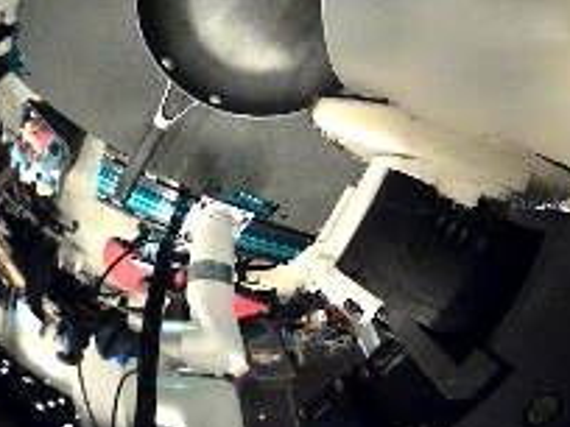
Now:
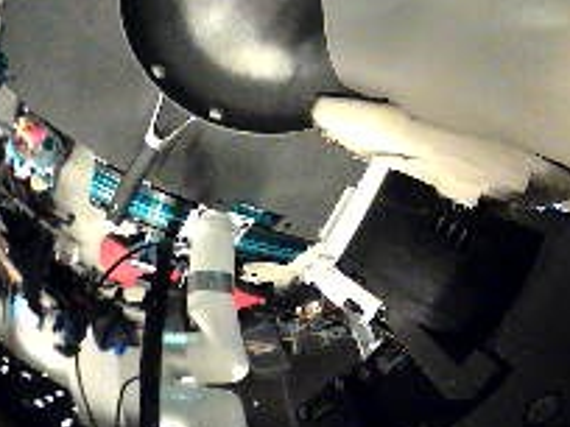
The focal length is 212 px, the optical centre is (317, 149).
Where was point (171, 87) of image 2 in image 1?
[179, 75]
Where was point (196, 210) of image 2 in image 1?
[198, 204]
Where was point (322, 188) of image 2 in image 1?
[322, 185]
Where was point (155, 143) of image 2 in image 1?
[162, 124]
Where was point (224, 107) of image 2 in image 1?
[226, 93]
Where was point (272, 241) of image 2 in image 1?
[271, 238]
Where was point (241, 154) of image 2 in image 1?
[242, 144]
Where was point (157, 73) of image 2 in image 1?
[167, 64]
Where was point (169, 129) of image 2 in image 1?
[174, 113]
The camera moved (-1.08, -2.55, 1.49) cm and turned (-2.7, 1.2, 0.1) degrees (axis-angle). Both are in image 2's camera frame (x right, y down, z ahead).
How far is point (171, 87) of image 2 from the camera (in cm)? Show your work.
In image 1: (179, 75)
Lens distortion: too large to triangulate
Depth by eye: about 14.9 cm
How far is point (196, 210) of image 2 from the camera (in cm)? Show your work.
In image 1: (198, 204)
Lens distortion: too large to triangulate
Depth by eye: about 39.6 cm
